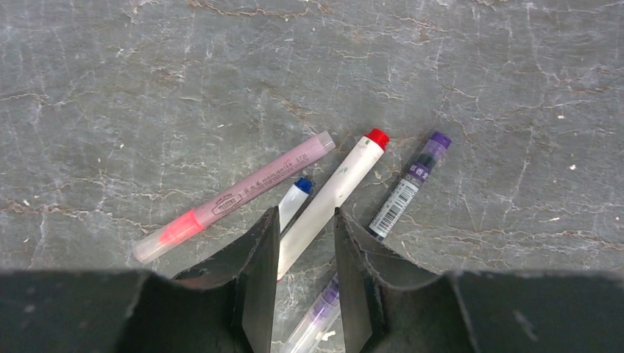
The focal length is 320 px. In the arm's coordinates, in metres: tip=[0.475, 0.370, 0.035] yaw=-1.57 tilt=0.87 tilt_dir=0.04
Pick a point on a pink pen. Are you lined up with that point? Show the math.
Pink pen: pixel (306, 154)
Going straight down, the gripper lands at: (308, 209)
Gap right in the picture: about -0.001 m
Gap up in the picture: about 0.028 m
Picture right, in the arm's axes = (cos(yaw), sin(yaw)) = (cos(-1.57), sin(-1.57)) = (0.001, -1.000)
Picture up, in the arm's axes = (-sin(yaw), cos(yaw)) = (1.000, 0.001)
Move = gap right * picture right + gap up * picture up = -0.001 * (0.001, -1.000) + 0.028 * (1.000, 0.001) = (0.028, 0.001) m
New position = tip + move = (0.475, 0.370) + (0.028, 0.001) = (0.503, 0.371) m
Length of the move = sqrt(0.028^2 + 0.001^2) = 0.028 m
Lined up (within 0.02 m)? 0.028 >= 0.02, so no
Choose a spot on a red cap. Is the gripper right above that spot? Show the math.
Red cap: pixel (375, 135)
Going straight down, the gripper lands at: (308, 209)
Gap right in the picture: about 0.033 m
Gap up in the picture: about 0.037 m
Picture right, in the arm's axes = (cos(yaw), sin(yaw)) = (cos(-1.57), sin(-1.57)) = (0.001, -1.000)
Picture up, in the arm's axes = (-sin(yaw), cos(yaw)) = (1.000, 0.001)
Move = gap right * picture right + gap up * picture up = 0.033 * (0.001, -1.000) + 0.037 * (1.000, 0.001) = (0.037, -0.033) m
New position = tip + move = (0.475, 0.370) + (0.037, -0.033) = (0.512, 0.337) m
Length of the move = sqrt(0.037^2 + (-0.033)^2) = 0.050 m
Lined up (within 0.02 m)? 0.050 >= 0.02, so no
